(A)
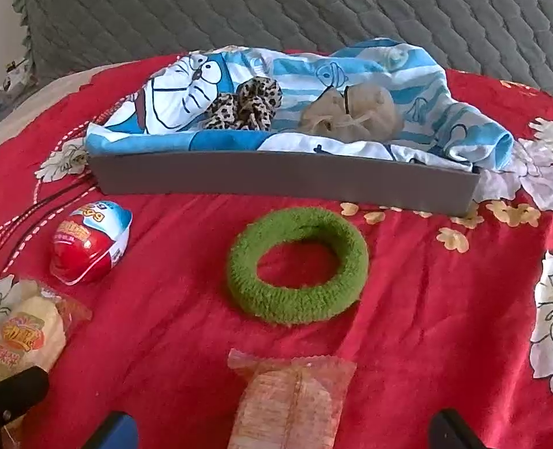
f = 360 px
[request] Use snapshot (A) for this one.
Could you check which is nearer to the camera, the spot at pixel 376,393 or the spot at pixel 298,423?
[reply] The spot at pixel 298,423 is closer.
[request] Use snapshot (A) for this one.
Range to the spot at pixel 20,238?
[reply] Looks like 24.5 cm.
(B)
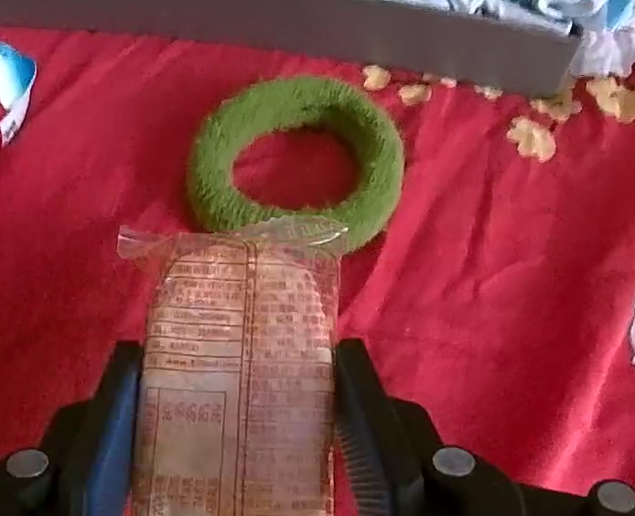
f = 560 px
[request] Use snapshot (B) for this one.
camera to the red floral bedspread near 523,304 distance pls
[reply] Estimated at 18.5 cm.
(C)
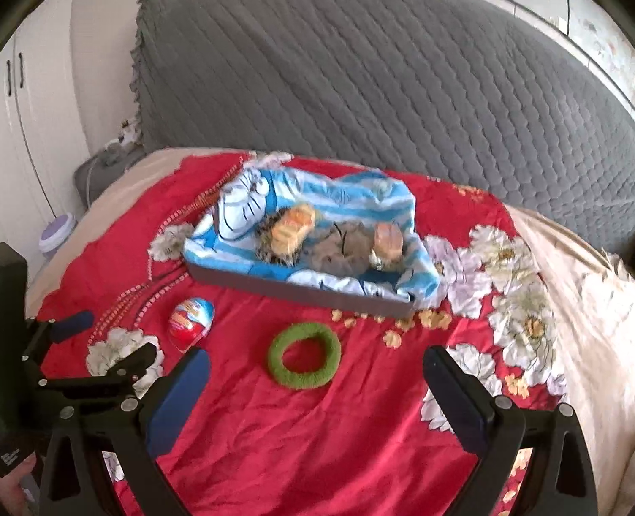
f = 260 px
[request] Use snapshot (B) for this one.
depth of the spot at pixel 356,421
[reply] Maybe 9.6 cm.
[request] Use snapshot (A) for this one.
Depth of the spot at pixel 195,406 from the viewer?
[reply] Somewhere near 14.3 cm.
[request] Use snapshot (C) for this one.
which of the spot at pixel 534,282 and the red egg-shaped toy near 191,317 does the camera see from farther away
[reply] The spot at pixel 534,282 is more distant.
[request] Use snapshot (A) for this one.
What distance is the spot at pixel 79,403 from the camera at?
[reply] The camera is 14.7 cm from the spot at pixel 79,403.
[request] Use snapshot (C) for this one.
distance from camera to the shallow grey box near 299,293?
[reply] Depth: 30.7 cm.
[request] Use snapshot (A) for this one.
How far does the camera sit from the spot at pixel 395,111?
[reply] 25.7 cm.
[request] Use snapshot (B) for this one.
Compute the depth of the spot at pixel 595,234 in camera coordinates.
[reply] The spot at pixel 595,234 sits about 19.6 cm away.
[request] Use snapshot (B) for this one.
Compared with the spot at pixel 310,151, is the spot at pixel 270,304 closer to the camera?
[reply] Yep
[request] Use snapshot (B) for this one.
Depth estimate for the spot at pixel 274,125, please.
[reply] Estimated at 20.5 cm.
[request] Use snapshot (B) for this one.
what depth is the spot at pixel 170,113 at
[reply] I'd say 21.9 cm.
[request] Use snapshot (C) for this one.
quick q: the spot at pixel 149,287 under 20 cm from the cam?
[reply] Nope
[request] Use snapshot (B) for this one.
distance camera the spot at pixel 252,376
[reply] It's about 10.5 cm away.
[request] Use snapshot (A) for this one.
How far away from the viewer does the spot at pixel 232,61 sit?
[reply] Estimated at 40.4 cm.
